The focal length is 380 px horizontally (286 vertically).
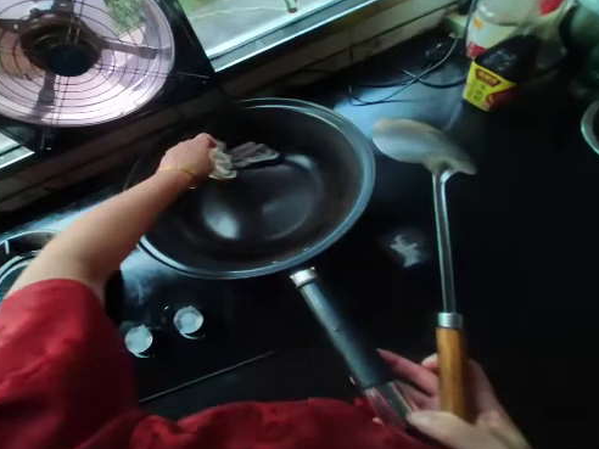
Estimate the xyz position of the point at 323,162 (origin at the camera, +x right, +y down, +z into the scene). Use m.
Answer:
(0.029, -0.109, 0.511)

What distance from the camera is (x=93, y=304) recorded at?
252 millimetres

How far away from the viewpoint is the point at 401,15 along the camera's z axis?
2.149 feet

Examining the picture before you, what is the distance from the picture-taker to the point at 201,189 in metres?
0.535

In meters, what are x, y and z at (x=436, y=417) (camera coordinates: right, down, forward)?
(0.086, 0.169, 0.299)

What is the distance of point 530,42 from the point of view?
512 millimetres

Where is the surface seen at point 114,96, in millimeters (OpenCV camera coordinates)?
(-281, -261, 526)

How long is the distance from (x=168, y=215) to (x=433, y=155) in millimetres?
309

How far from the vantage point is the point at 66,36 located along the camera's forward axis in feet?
1.327

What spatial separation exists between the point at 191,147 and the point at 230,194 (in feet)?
0.559

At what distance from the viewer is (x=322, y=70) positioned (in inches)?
27.01

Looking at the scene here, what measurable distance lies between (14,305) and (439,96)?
72.9 cm

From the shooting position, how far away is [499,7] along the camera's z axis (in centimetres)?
55.2

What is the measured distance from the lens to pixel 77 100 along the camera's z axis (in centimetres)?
50.1

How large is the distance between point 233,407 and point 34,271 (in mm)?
186

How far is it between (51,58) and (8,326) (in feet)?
1.455

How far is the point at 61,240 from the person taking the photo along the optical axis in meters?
0.282
